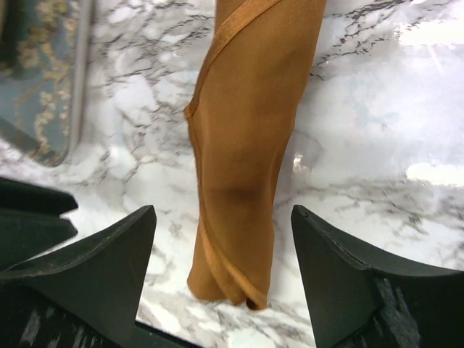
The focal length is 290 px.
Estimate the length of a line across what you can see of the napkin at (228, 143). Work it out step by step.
Physical size ≈ 6.9 cm
Edge pixels: (189, 135), (283, 154)
Size in pixels = √((283 - 189)² + (154 - 135)²) = 96 px
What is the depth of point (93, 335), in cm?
8.6
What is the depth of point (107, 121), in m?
0.25
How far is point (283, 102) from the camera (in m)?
0.15
